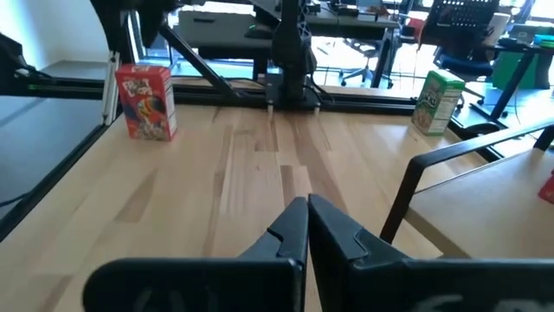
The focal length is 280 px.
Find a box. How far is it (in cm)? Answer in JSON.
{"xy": [144, 85], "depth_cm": 44.4}
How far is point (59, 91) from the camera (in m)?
0.618
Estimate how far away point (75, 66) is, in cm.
311.4
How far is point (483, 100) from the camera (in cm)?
323.2
